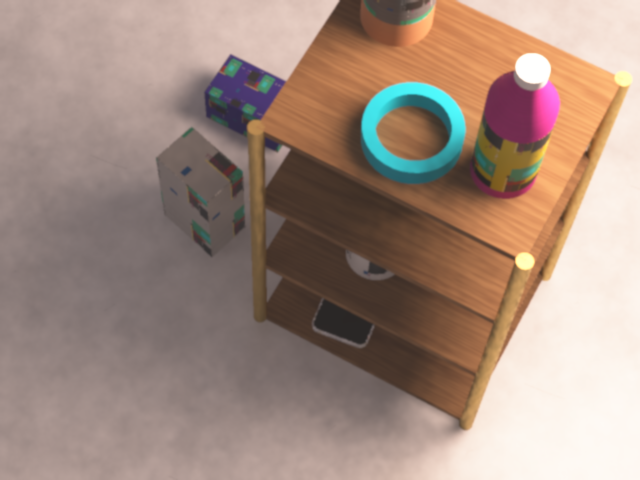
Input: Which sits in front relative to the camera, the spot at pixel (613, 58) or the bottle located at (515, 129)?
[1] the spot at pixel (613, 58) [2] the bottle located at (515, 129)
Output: 2
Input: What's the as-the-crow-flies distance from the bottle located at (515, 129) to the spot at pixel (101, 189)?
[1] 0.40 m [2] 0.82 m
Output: 2
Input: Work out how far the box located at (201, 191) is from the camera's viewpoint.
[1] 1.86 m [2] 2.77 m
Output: 1
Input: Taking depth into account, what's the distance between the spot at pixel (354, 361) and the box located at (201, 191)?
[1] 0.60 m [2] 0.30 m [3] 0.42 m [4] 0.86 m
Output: 2
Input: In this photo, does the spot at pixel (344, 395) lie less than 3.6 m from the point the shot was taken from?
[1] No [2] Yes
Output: 2
